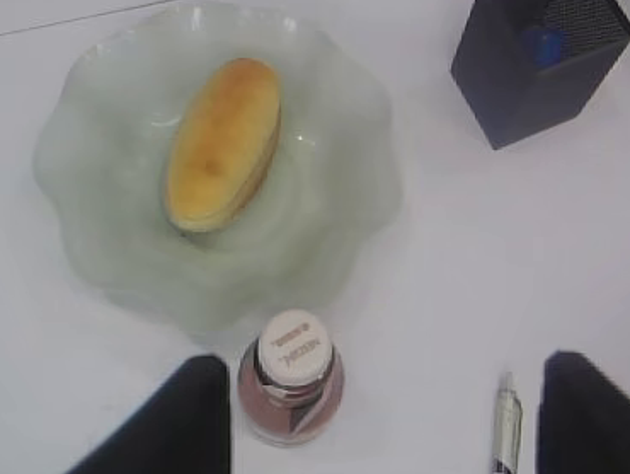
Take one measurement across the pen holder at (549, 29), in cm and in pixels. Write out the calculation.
Actual span ≈ 11.8 cm
Edges: (460, 86), (613, 0)
Span in the image = √((613 − 460)² + (86 − 0)²) = 176 px
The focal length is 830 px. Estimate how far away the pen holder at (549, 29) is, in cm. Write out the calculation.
Depth = focal length × actual span / span in the image = 830 × 11.8 / 176 = 55.6 cm
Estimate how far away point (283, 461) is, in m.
0.497
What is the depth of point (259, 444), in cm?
50.0
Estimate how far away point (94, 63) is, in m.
0.527
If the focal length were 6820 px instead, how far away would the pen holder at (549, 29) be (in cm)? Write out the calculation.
Depth = focal length × actual span / span in the image = 6820 × 11.8 / 176 = 457.2 cm
